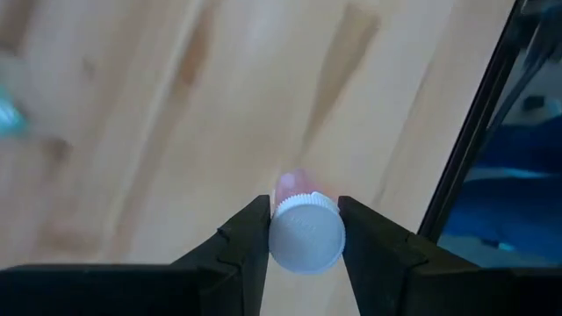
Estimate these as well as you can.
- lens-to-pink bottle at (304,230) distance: 8.9 cm
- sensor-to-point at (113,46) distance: 19.0 cm
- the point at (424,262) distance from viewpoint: 6.0 cm
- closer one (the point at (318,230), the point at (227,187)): the point at (318,230)
